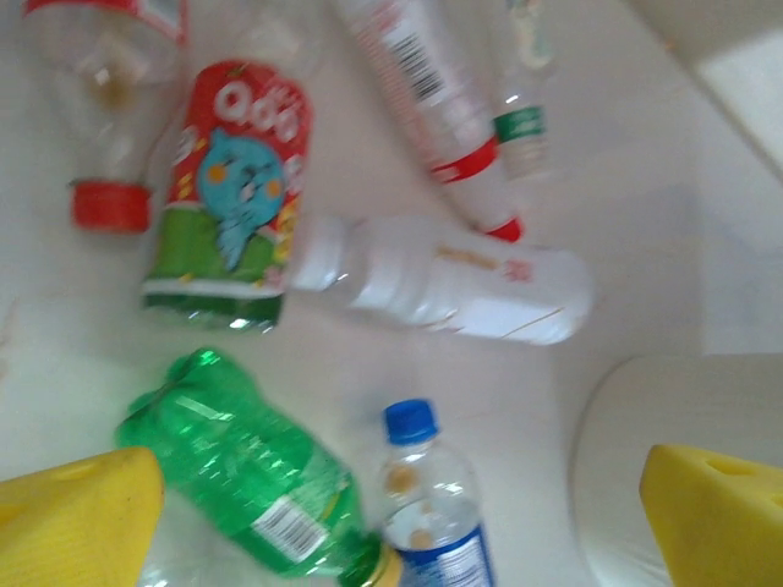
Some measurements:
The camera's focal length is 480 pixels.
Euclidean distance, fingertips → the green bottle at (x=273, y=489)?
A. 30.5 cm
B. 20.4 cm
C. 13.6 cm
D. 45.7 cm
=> C
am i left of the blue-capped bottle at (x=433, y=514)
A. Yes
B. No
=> A
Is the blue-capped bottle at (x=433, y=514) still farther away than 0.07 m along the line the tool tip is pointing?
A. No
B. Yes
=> B
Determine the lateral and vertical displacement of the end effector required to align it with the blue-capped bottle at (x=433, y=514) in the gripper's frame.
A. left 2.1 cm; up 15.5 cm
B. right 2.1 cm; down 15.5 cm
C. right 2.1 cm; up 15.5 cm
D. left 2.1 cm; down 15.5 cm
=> B
